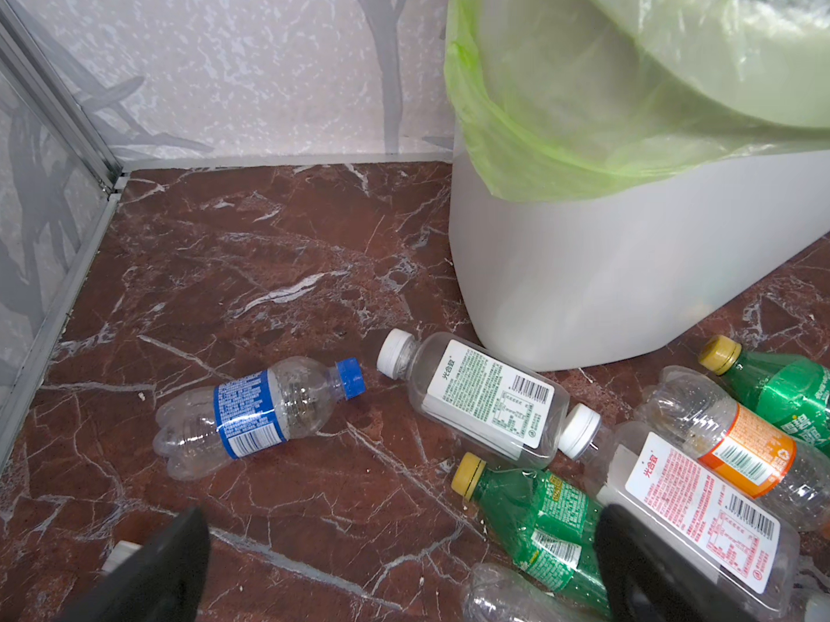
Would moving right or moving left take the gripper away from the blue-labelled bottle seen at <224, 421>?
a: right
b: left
a: right
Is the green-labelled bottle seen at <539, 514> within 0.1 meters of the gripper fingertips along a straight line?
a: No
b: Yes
a: No
